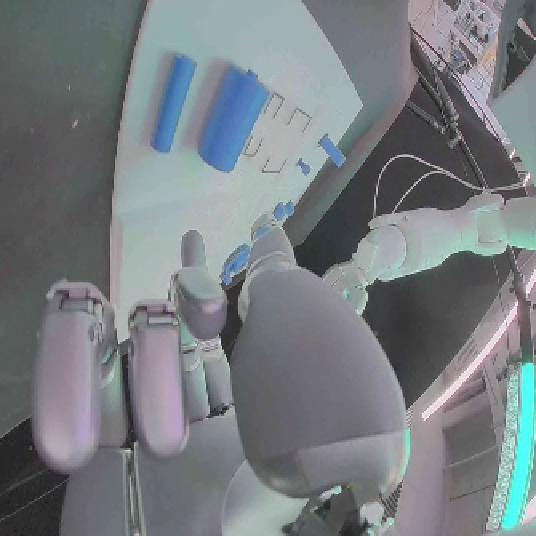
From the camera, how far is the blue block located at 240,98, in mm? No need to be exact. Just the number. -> 123
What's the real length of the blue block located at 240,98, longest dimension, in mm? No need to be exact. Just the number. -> 60
